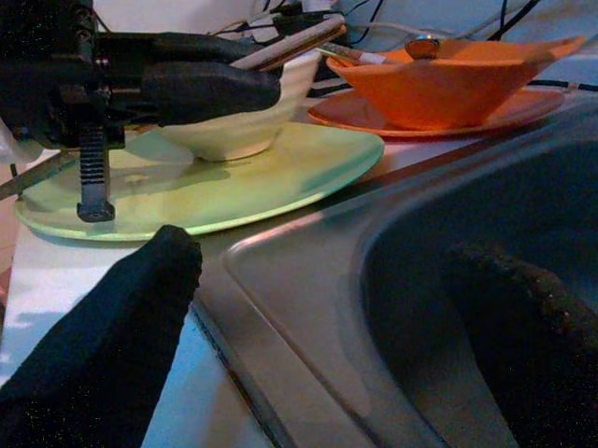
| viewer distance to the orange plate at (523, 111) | 30 cm. |
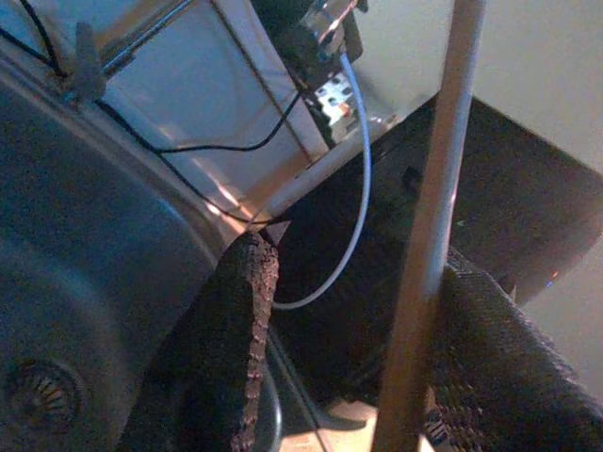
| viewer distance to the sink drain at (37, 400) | 39 cm. |
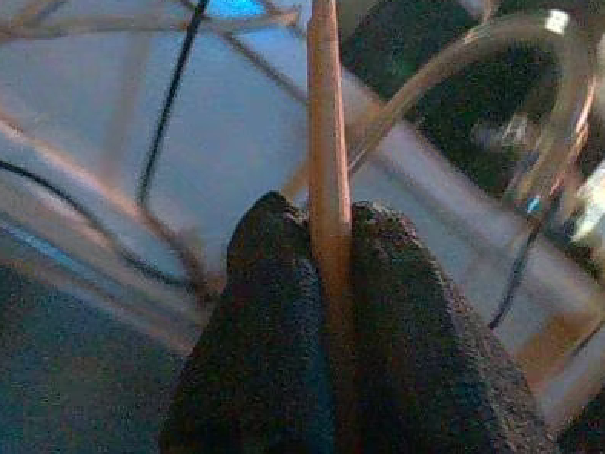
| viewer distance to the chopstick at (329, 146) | 10 cm. |
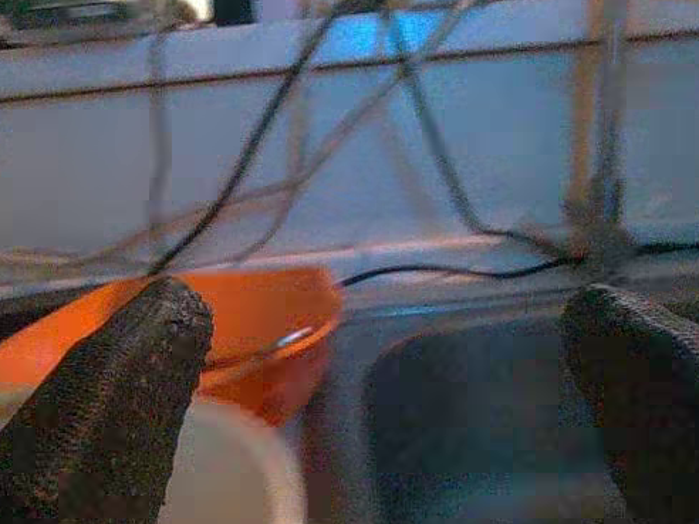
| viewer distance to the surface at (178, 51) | 45 cm. |
